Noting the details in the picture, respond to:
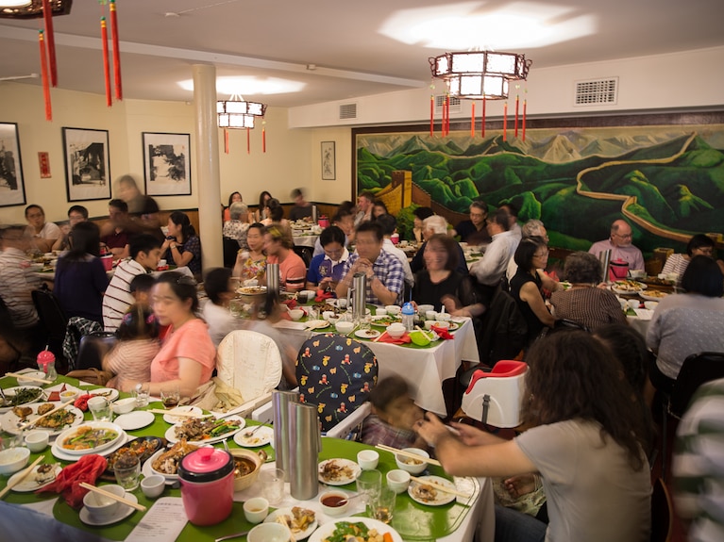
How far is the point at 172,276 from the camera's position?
3037 millimetres

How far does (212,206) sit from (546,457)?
5.74m

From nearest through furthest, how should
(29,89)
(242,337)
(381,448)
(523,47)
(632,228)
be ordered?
1. (381,448)
2. (242,337)
3. (523,47)
4. (632,228)
5. (29,89)

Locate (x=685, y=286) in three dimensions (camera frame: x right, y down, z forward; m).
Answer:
(2.17, 0.10, 3.61)

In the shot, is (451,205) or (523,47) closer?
(523,47)

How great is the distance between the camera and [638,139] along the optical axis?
6.67 meters

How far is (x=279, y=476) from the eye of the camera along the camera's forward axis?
191cm

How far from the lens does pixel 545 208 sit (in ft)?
25.5

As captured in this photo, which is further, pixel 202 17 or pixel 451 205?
pixel 451 205

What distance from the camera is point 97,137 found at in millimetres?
9247

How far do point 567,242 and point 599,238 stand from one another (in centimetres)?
46

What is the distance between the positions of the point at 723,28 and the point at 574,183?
2.92 meters

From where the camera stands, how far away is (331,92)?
896cm

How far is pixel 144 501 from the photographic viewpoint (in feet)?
6.35

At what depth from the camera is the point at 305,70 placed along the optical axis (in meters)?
6.74

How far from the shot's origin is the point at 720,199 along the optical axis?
6.11 metres

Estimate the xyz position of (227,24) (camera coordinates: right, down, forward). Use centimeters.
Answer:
(-114, -211, 471)

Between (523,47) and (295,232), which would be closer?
(523,47)

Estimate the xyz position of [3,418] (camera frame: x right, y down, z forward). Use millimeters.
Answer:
(-1641, 678, 2549)

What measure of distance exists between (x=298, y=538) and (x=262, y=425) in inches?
30.7

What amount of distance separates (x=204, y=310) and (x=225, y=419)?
48.6 inches

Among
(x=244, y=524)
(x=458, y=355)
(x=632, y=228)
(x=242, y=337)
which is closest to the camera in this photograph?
(x=244, y=524)

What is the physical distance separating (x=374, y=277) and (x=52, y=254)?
4646mm
